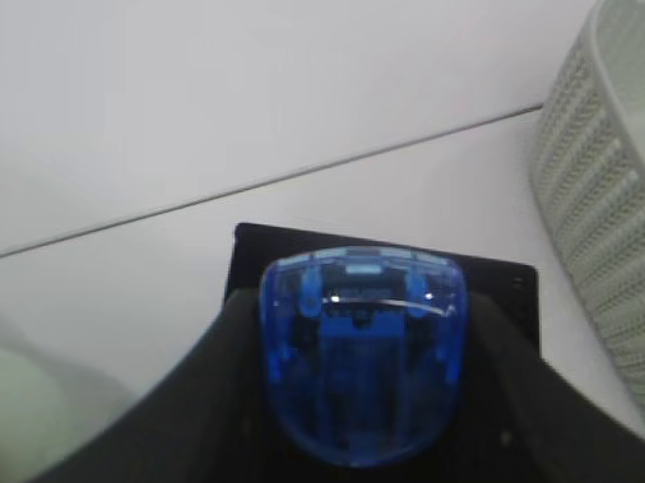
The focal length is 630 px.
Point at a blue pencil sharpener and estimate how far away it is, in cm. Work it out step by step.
Pixel: (361, 354)
Edges: (363, 246), (363, 467)
Span in the image = 467 − 246 = 221 px
Physical span ≈ 3.6 cm
Distance from the camera = focal length × physical span / span in the image = 630 × 3.6 / 221 = 10.3 cm
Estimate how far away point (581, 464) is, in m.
0.067
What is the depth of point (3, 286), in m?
0.232
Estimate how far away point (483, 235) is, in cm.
26.6
